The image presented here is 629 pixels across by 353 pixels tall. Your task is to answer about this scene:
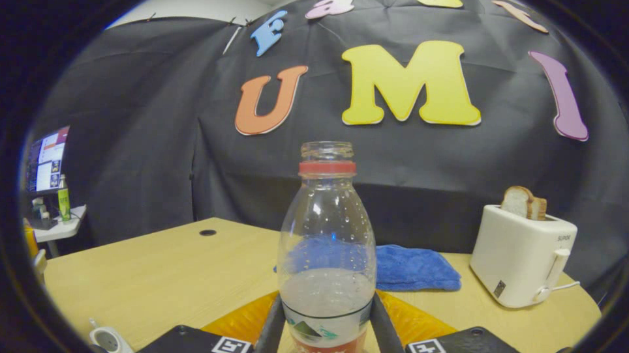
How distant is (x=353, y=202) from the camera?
10.9 cm

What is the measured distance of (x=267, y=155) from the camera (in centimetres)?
66.1

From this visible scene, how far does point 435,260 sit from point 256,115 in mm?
701

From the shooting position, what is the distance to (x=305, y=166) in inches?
4.38

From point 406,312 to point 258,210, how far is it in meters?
0.645

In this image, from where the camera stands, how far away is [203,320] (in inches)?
7.13

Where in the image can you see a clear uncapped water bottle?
(327, 268)

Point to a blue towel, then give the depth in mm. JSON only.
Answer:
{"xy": [411, 268], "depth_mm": 317}

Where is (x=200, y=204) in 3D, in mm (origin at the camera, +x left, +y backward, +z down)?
(437, -738, 100)

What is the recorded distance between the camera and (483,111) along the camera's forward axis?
371 millimetres

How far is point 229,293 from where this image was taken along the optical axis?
0.256 metres

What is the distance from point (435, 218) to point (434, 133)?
0.229m

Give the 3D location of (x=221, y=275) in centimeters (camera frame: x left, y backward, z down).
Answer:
(16.7, -31.3, 18.6)

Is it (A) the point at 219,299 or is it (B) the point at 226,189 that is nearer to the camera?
(A) the point at 219,299

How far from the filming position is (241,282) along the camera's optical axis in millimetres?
294

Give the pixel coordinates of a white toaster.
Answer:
(521, 263)

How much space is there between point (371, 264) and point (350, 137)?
489 mm

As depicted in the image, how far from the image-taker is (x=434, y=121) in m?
0.441

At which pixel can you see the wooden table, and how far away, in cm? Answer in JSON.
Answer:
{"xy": [173, 275], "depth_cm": 29.3}

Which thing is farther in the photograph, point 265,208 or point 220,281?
point 265,208

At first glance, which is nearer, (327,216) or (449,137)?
(327,216)
